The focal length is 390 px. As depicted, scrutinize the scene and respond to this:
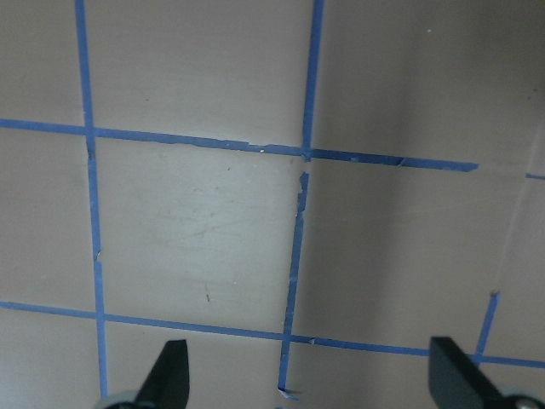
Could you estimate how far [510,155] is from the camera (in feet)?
1.57

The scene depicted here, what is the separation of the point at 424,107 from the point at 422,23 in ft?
0.30

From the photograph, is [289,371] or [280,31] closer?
[280,31]

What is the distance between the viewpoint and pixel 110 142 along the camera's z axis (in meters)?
0.50

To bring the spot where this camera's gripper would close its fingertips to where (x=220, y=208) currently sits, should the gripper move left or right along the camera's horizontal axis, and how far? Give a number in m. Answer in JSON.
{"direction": "left", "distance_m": 0.082}

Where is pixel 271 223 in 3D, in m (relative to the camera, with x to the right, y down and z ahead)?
(-0.005, 0.023, 0.515)

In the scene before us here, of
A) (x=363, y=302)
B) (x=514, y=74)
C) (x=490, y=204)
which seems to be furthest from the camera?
(x=363, y=302)

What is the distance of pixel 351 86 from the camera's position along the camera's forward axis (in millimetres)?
467

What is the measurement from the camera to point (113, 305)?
559 mm

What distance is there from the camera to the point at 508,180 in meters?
0.49

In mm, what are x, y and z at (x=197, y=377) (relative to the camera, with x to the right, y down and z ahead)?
(-114, 253, 583)

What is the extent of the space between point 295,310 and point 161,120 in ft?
1.01

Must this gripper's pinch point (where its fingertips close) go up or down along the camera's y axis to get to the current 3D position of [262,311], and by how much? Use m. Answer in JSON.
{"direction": "down", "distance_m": 0.089}

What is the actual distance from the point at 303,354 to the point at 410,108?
0.36 m

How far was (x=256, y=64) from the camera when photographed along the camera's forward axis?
1.527ft

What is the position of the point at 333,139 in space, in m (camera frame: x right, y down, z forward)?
(0.072, -0.082, 0.483)

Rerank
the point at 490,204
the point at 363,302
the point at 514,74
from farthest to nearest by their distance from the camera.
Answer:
the point at 363,302 → the point at 490,204 → the point at 514,74

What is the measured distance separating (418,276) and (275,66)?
0.33m

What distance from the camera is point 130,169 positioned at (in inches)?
19.91

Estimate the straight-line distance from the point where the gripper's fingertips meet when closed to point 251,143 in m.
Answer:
0.36

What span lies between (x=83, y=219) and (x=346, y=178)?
1.150 feet

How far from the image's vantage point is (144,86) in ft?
1.57

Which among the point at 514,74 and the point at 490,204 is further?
the point at 490,204

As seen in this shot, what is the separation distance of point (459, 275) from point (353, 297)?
5.56 inches

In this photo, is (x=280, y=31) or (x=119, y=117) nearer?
(x=280, y=31)

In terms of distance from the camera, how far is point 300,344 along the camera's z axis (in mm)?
560

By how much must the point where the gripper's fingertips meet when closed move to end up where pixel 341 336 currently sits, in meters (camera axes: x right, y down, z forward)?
(0.081, 0.126, 0.394)
